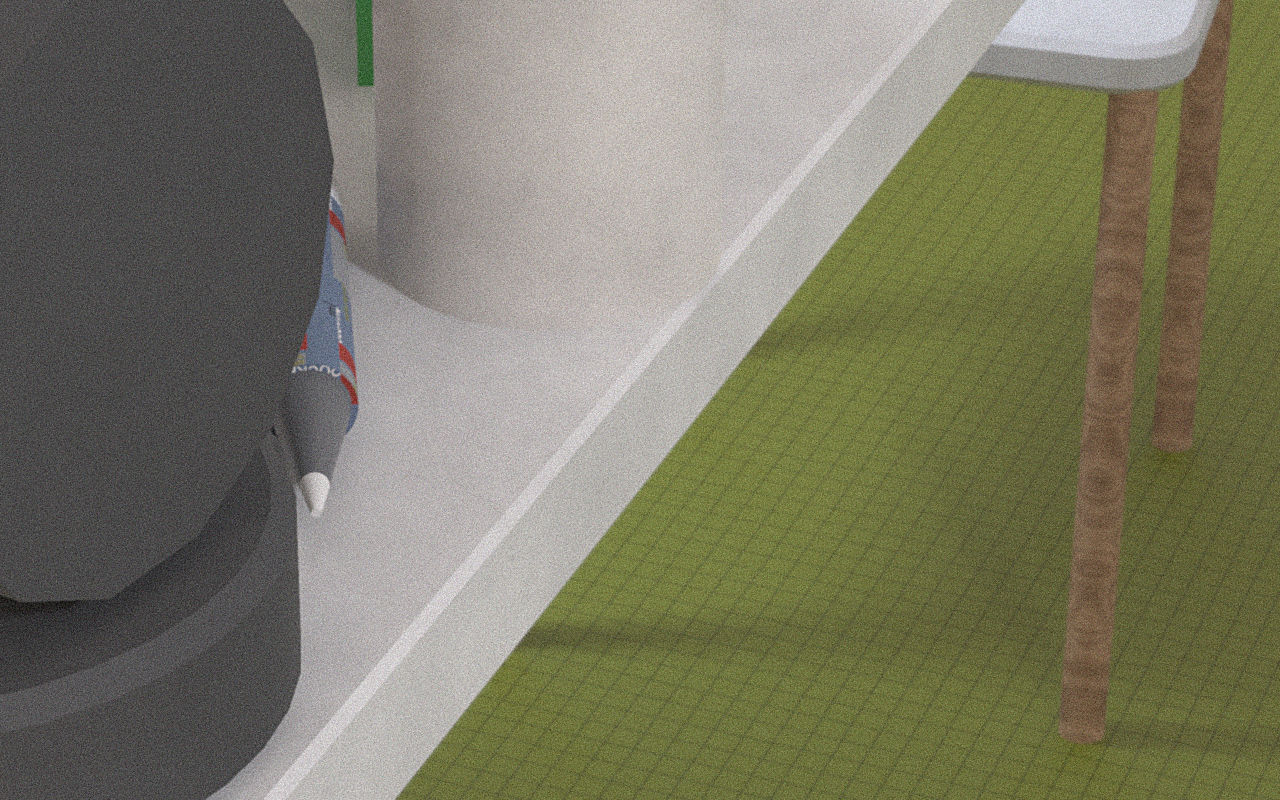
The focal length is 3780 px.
Prompt: Between the surface at 966,247 and the surface at 238,653, how far is it?
a: 92.1 inches b: 166.4 inches
Response: a

Prompt: Does the surface at 238,653 appear deeper in the image than the surface at 362,75?
a: Yes b: No
Response: b

Prompt: Taking 10 inches as the threshold, is the surface at 94,380 beyond it from the camera?
a: No b: Yes
Response: b

